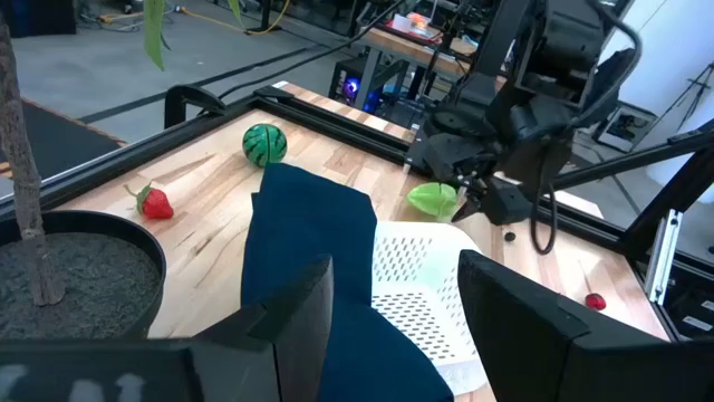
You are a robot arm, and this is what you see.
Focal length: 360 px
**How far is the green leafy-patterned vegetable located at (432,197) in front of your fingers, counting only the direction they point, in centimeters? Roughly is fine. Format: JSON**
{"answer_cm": 42}

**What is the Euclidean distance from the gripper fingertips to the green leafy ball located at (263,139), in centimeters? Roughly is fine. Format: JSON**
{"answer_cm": 44}

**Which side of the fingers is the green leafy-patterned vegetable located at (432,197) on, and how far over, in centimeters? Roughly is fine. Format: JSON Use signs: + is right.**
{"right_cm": 10}

